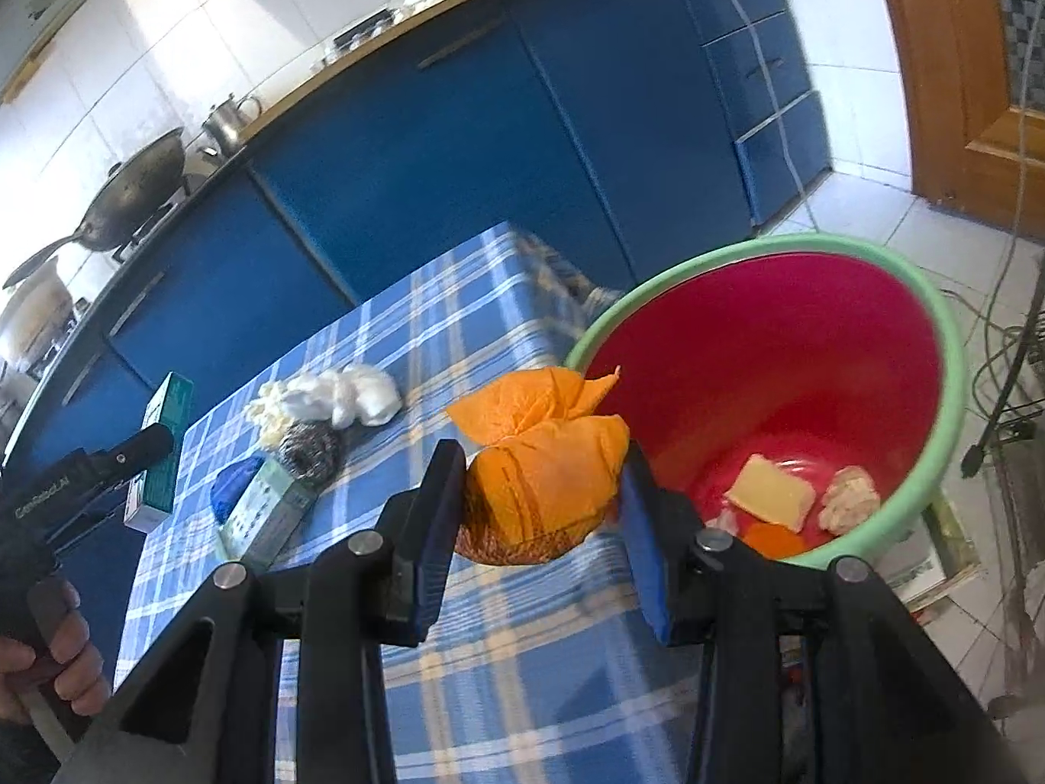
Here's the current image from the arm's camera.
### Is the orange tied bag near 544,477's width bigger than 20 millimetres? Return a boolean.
True

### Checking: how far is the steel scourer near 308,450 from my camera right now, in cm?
28.6 centimetres

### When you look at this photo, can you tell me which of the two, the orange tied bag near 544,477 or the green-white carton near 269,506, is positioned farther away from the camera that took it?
The green-white carton

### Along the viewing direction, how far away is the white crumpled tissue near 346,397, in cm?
29.9 centimetres

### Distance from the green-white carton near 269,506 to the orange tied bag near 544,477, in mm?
266 millimetres

